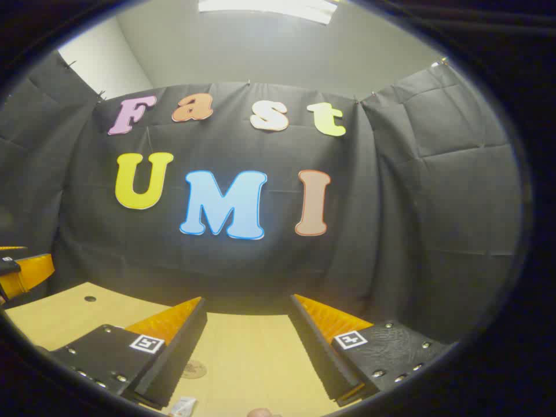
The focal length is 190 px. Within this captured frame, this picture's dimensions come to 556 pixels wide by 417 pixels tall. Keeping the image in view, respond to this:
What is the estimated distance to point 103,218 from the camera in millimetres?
604

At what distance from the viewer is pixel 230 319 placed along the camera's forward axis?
564 mm

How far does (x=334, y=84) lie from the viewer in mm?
1498

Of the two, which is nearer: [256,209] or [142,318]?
[142,318]

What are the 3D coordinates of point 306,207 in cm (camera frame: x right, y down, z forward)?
(12.2, -0.7, 77.7)

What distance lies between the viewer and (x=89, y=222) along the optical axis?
569 mm

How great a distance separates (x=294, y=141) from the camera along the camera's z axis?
859mm

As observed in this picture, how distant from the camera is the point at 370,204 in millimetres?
814

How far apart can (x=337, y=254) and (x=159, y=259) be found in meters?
0.77

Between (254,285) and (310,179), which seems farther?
(310,179)

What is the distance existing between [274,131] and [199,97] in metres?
0.54

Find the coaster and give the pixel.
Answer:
(193, 369)

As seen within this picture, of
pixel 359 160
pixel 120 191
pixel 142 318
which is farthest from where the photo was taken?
pixel 359 160

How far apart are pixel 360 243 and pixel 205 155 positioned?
833 millimetres

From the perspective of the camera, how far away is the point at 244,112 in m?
0.87

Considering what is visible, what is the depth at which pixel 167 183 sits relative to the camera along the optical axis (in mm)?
718

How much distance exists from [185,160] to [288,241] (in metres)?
0.62

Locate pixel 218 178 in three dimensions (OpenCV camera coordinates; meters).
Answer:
(-0.253, -0.150, 0.758)
